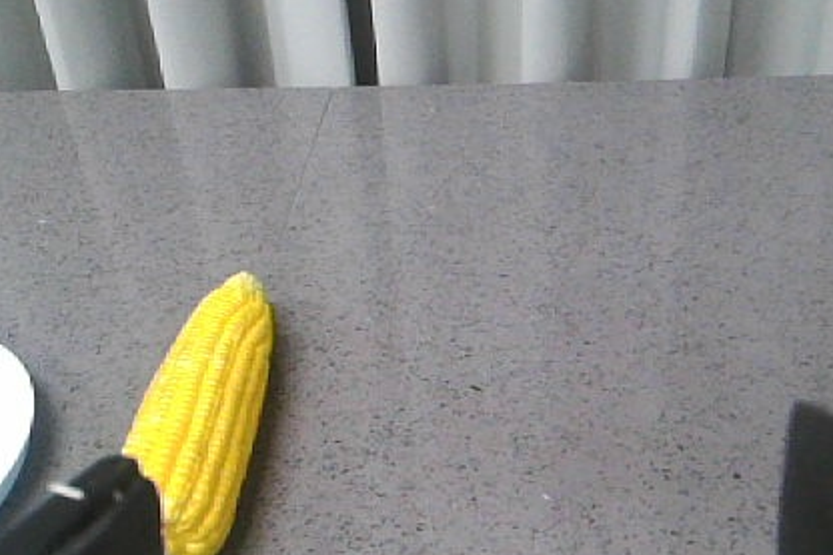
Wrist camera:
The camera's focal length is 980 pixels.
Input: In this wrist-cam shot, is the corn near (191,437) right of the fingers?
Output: no
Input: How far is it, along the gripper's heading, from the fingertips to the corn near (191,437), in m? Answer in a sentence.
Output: The corn near (191,437) lies ahead of the gripper tips, along the gripper axis, by 0.242 m.
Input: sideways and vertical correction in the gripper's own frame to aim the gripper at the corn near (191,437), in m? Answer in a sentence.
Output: To line the gripper up with the corn near (191,437) in its own frame, it should move 0.111 m to the left and 0.136 m down.
